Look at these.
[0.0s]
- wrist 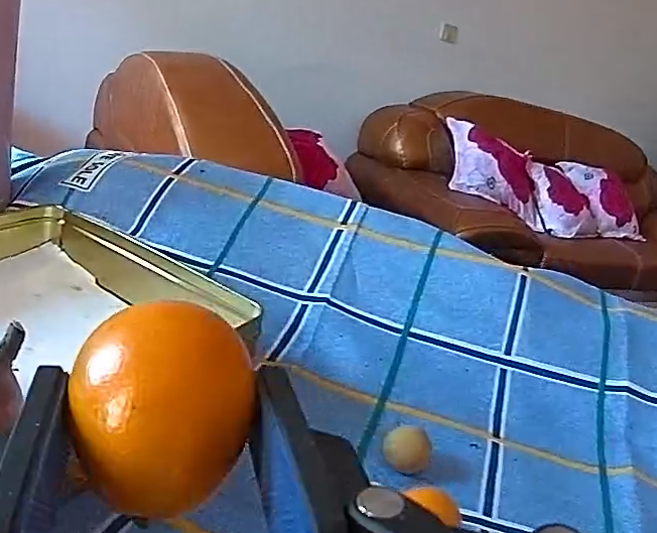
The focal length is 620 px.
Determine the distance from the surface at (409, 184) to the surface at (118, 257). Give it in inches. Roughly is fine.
~85 in

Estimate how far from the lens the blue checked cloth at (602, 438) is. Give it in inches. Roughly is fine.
~15 in

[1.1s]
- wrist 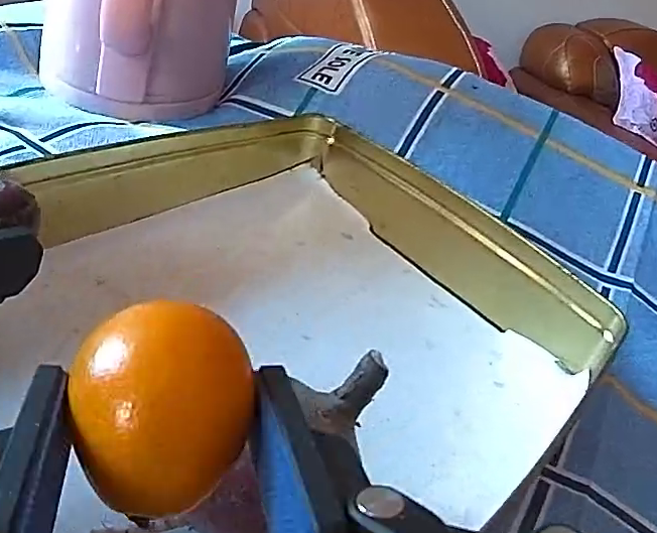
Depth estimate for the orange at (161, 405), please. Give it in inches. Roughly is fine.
~4 in

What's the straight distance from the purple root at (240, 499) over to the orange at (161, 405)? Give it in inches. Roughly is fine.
~2 in

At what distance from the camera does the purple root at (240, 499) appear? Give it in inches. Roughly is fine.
~5 in

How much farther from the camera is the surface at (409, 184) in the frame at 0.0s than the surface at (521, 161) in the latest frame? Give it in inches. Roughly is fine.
82 in

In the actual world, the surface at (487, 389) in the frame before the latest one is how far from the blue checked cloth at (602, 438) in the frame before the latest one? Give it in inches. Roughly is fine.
~4 in

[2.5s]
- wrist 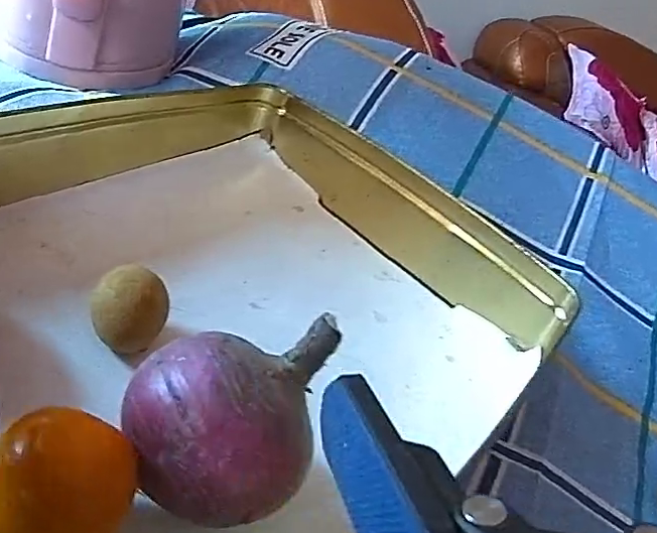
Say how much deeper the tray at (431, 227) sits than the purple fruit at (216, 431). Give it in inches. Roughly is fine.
~6 in

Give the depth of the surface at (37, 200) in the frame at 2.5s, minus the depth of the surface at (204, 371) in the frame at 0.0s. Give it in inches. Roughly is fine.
5 in

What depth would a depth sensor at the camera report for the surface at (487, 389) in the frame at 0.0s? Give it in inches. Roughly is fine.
~16 in

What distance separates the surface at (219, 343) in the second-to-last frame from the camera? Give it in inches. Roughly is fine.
~4 in

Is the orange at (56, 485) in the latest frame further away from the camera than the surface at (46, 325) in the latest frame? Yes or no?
no

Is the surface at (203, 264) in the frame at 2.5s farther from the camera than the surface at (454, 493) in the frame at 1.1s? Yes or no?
yes

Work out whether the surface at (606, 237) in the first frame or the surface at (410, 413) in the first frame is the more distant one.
the surface at (606, 237) in the first frame

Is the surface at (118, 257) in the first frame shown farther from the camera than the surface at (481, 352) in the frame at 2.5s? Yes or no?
yes

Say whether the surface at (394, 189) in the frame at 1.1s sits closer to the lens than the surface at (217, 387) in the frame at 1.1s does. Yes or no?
no

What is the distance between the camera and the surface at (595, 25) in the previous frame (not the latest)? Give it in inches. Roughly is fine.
~98 in

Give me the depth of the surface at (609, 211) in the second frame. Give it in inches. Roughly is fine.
~15 in

